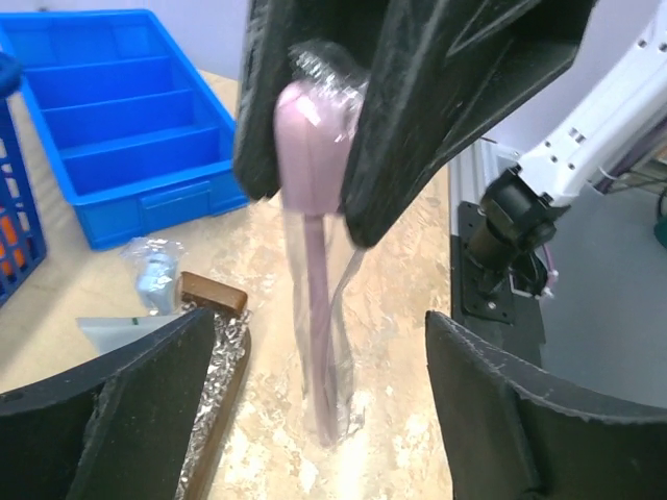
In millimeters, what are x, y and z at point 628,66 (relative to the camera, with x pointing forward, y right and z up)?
(364, 261, 169)

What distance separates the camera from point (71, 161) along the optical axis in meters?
0.429

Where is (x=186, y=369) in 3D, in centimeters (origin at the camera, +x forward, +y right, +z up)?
(12.0, -4.6, -3.4)

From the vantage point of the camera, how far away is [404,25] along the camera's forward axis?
6.6 cm

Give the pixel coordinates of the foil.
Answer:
(214, 376)

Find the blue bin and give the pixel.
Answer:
(126, 136)

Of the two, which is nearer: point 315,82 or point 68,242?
point 315,82

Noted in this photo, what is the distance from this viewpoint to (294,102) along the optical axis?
0.268 feet

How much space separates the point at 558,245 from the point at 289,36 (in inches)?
24.91

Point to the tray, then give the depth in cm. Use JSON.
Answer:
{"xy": [214, 297], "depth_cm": 32.7}

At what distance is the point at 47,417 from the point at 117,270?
1.365 feet

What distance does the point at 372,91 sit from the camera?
0.071 m

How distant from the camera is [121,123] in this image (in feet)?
1.701

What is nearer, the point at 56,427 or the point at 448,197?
the point at 56,427

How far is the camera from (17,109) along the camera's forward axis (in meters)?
0.530

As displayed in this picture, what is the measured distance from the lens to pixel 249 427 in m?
0.372

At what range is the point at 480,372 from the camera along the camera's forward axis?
9.2 cm

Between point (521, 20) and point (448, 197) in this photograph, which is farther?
point (448, 197)

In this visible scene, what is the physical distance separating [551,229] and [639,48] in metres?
0.182

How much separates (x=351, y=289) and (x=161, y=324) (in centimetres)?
30.7
